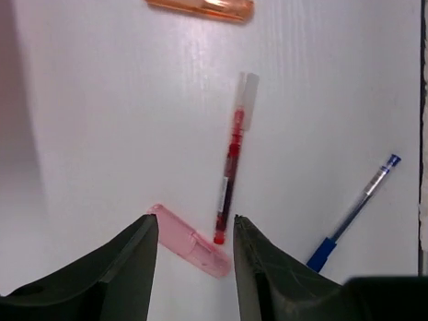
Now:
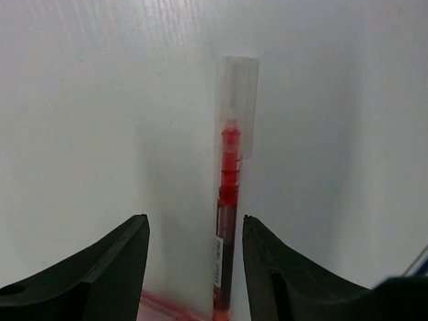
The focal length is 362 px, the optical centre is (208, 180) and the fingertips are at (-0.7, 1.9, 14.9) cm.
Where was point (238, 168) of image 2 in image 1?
[241, 134]
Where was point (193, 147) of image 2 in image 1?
[215, 131]
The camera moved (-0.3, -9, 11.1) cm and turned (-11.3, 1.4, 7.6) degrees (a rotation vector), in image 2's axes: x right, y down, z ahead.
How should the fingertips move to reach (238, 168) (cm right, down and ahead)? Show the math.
Same point in image 1: (241, 134)
Lens distortion: small
Without the rotation = (241, 134) rotated by (11.3, -1.4, -7.6) degrees = (222, 55)
Disparity in y = 55 − 168 = -113 px
Pixels from centre = 55 − 180 = -125 px
Depth = (focal length × move down − pixels from centre × move ahead) ÷ disparity = (362 × (-9) − (-125) × 11.1) ÷ (-113) = (-3258 − (-1387.5)) ÷ (-113) = -1870.5 ÷ (-113) = 16.6 cm
Right of the camera = (x − centre x) × depth ÷ focal length = (238 − 208) × 16.6 ÷ 362 = 1.4 cm
Down from the camera = (y − centre y) × depth ÷ focal length = (168 − 180) × 16.6 ÷ 362 = -0.6 cm
From the fingertips = (right, down, depth) − fingertips = (1.4, -0.6, 16.6) − (-0.7, 1.9, 14.9) = (2.1, -2.5, 1.7) cm
Between the fingers? no
